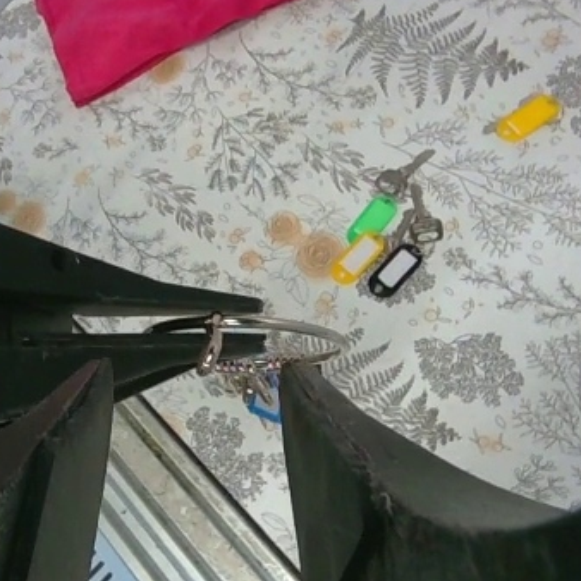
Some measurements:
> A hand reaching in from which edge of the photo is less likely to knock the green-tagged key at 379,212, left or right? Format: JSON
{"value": "left"}
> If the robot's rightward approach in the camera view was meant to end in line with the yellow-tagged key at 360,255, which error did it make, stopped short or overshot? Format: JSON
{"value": "stopped short"}
